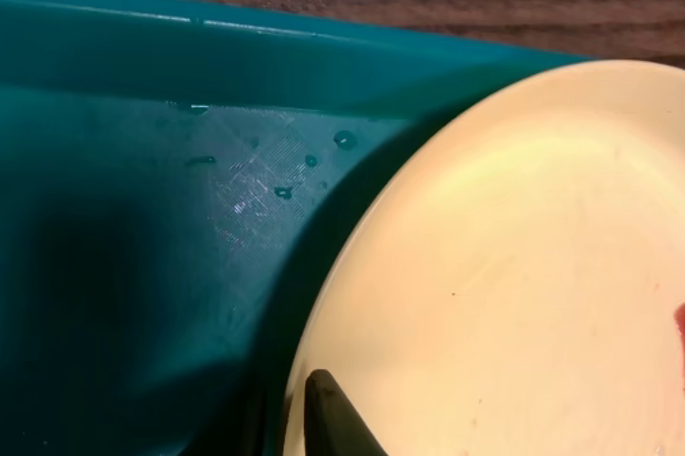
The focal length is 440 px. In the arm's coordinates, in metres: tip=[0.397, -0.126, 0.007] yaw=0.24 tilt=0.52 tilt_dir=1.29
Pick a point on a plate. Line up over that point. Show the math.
Plate: at (528, 288)
Where the gripper would land: (275, 383)
Offset right in the image ≈ 0.073 m
Offset up in the image ≈ 0.019 m
Image right, in the arm's axes = (cos(yaw), sin(yaw)) = (cos(0.24), sin(0.24)) = (0.971, 0.238)
Image up, in the arm's axes = (-sin(yaw), cos(yaw)) = (-0.238, 0.971)
Move = offset right * image right + offset up * image up = 0.073 * (0.971, 0.238) + 0.019 * (-0.238, 0.971) = (0.066, 0.036) m
Target = tip + move = (0.397, -0.126) + (0.066, 0.036) = (0.463, -0.090) m
Distance to move = sqrt(0.066^2 + 0.036^2) = 0.075 m
Lined up to begin with (within 0.02 m)? 0.075 >= 0.02, so no
